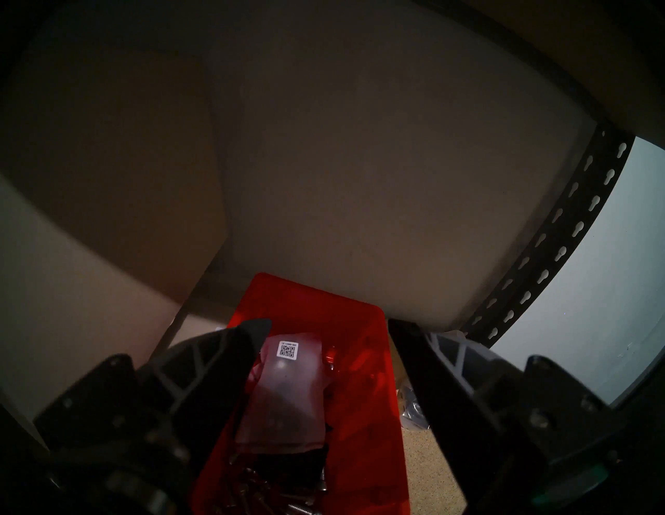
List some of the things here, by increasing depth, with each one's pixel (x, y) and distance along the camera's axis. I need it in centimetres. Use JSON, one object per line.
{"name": "metal screw", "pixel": [537, 419], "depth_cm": 4.7}
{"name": "red plastic bin", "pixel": [366, 471], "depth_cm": 11.7}
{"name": "clear plastic bag", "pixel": [284, 413], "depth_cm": 14.1}
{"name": "clear plastic bag", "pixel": [412, 417], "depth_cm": 24.0}

